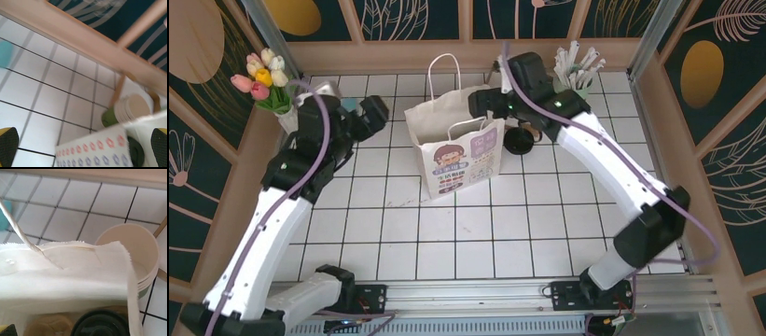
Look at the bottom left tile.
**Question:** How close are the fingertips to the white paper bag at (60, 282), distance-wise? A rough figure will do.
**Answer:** Around 5 in to the white paper bag at (60, 282).

